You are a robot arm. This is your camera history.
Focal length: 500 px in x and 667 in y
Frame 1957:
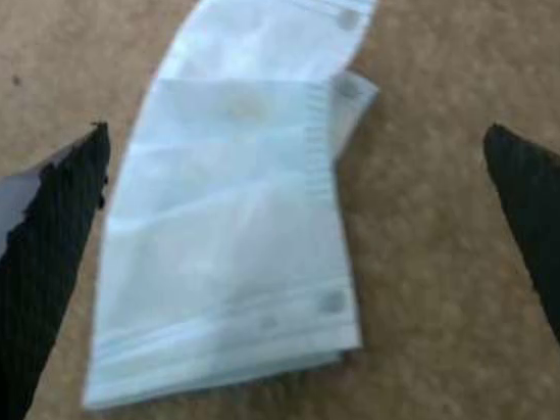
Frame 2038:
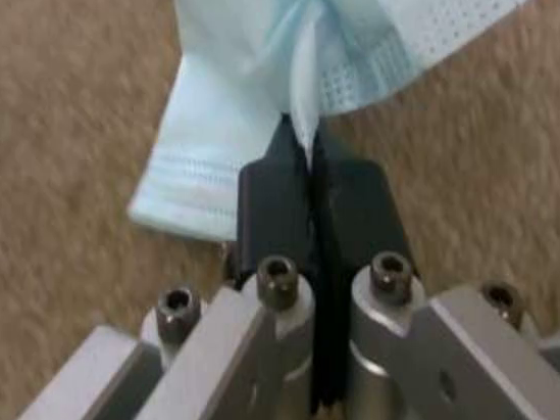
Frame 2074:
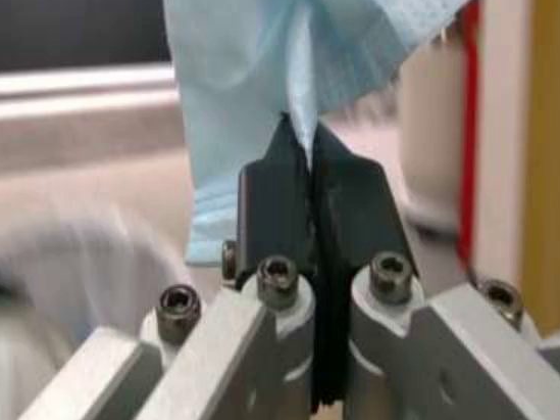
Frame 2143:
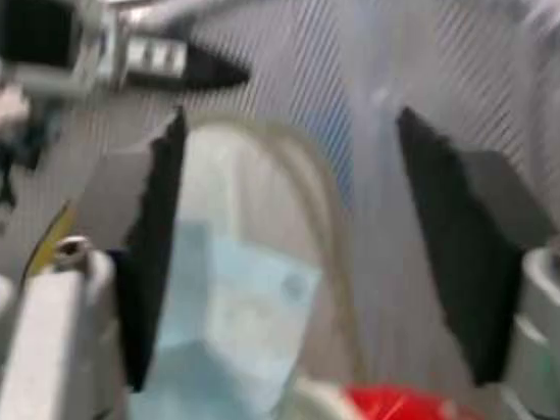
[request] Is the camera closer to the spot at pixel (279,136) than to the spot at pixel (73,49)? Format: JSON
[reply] {"estimate": false}
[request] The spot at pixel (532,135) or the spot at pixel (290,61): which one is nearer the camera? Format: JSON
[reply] {"estimate": "spot at pixel (532,135)"}
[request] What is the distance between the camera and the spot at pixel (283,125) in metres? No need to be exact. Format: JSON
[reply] {"estimate_m": 0.24}
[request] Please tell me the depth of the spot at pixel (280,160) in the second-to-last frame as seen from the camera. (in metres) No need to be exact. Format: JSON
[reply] {"estimate_m": 0.12}
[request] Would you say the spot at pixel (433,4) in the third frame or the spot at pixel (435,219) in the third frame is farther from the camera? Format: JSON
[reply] {"estimate": "spot at pixel (435,219) in the third frame"}
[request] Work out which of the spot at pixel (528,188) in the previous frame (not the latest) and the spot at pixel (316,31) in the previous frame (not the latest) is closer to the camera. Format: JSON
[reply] {"estimate": "spot at pixel (316,31) in the previous frame (not the latest)"}
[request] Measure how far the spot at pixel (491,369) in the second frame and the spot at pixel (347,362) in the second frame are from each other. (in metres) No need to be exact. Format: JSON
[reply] {"estimate_m": 0.03}
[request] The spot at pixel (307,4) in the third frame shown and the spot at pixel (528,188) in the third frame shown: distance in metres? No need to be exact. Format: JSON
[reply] {"estimate_m": 0.33}
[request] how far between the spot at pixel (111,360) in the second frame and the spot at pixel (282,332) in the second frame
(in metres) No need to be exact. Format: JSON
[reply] {"estimate_m": 0.03}
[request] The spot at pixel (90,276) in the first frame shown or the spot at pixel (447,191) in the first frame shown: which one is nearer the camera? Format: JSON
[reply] {"estimate": "spot at pixel (447,191) in the first frame shown"}
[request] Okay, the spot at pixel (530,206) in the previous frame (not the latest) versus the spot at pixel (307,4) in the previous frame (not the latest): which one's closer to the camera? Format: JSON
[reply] {"estimate": "spot at pixel (307,4) in the previous frame (not the latest)"}
